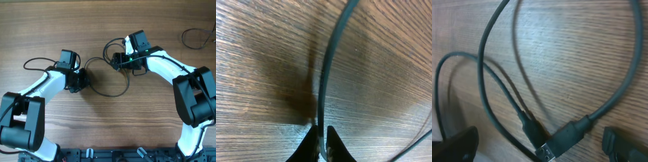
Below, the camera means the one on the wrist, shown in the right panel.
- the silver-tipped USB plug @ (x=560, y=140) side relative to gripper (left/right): right
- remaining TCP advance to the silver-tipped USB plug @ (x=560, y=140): 7 millimeters
